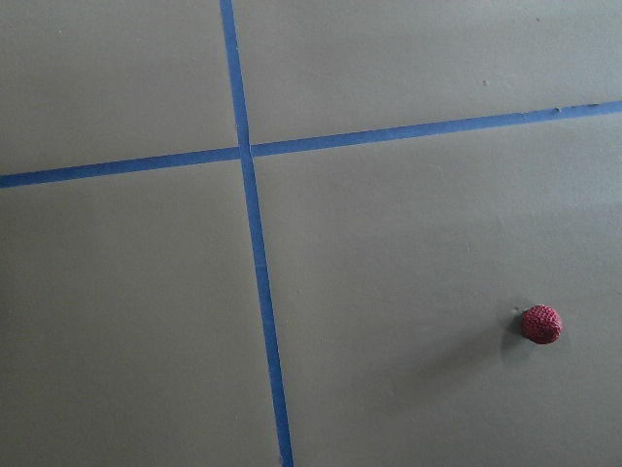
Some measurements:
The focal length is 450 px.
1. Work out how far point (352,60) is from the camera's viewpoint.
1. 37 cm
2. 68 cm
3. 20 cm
1.
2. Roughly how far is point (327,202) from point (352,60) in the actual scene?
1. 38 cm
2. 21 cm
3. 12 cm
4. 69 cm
3.
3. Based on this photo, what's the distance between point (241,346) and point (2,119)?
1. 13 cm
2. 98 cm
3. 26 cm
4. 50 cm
3.
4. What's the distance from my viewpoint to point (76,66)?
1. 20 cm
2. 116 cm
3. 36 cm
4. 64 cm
3.
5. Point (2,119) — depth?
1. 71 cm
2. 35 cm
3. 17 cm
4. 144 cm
2.
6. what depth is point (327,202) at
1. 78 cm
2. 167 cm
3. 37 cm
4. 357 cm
3.
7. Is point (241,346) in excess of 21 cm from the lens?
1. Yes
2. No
1.
